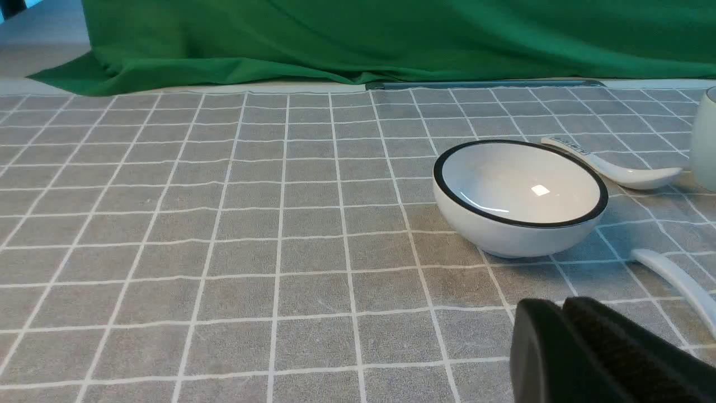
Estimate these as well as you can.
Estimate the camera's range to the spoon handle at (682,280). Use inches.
13.2
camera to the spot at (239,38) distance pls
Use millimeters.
597
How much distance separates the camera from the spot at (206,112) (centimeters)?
54.7
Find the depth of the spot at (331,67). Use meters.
0.615
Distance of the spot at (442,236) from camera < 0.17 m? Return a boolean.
false
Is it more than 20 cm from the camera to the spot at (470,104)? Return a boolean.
true
